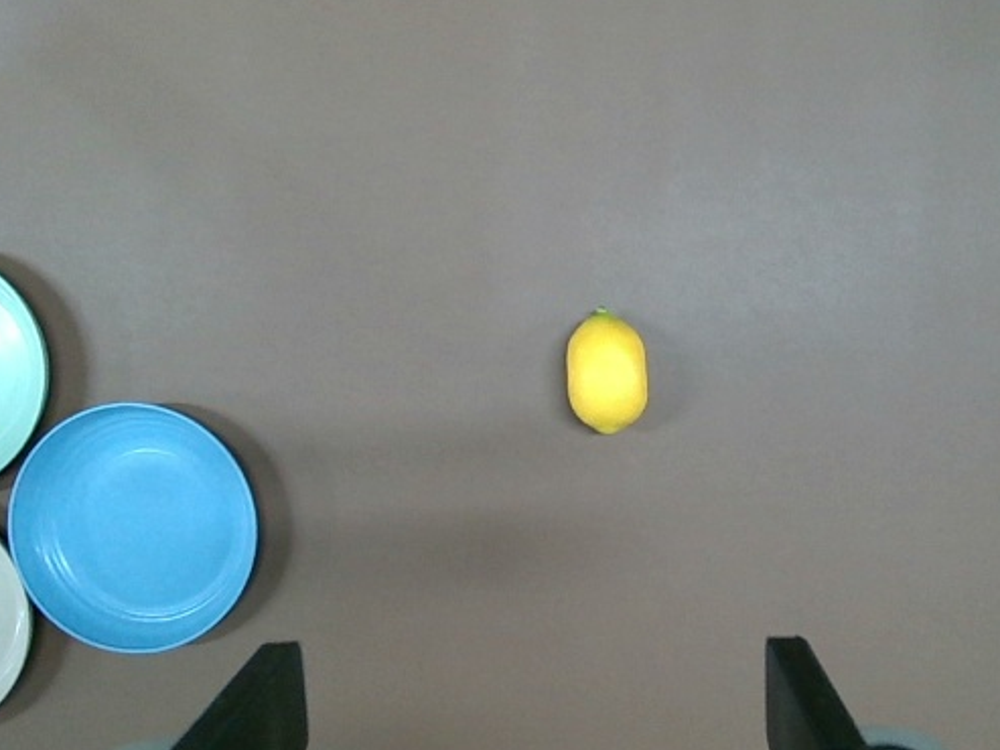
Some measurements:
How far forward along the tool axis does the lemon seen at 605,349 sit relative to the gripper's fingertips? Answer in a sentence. Looking down the gripper's axis, the fingertips are behind the lemon seen at 605,349 by 393 mm.
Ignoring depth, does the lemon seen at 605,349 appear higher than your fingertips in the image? Yes.
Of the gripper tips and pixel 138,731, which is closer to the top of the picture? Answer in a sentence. The gripper tips are nearer the top of the picture than pixel 138,731.
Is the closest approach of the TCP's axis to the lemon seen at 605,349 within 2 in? Yes
